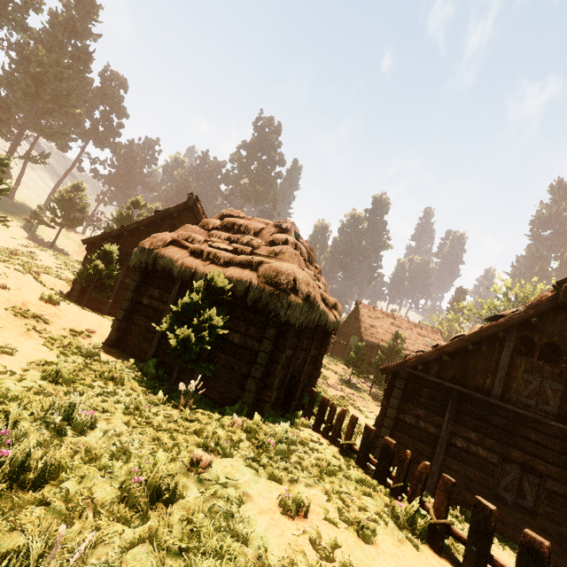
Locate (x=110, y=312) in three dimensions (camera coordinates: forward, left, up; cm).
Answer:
(1586, 969, -161)

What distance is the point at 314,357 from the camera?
42.1 feet

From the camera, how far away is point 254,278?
8188mm

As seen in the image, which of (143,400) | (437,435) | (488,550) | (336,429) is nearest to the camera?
(488,550)

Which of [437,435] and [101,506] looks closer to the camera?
[101,506]

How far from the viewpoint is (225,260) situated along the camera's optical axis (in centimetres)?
899

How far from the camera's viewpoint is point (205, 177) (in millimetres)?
79688

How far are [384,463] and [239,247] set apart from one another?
23.3 ft

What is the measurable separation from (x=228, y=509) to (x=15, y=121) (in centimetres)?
5928

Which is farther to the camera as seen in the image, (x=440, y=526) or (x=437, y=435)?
(x=437, y=435)

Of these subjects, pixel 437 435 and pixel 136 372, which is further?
pixel 437 435

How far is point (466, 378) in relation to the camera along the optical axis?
10031 millimetres

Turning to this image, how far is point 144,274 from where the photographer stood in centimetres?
1030

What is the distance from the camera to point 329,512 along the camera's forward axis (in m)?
4.39

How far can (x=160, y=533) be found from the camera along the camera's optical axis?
3057mm

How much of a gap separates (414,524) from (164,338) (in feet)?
26.7

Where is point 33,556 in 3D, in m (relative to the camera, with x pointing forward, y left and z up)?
(2.29, 2.02, -2.20)

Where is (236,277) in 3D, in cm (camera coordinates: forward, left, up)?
(827, 136, 17)

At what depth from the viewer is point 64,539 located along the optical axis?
2705 millimetres

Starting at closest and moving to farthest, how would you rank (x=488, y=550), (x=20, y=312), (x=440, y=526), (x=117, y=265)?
(x=488, y=550)
(x=440, y=526)
(x=20, y=312)
(x=117, y=265)

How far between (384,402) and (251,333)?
6.14 metres

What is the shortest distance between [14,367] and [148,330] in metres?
4.20

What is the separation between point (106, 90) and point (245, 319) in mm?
65299
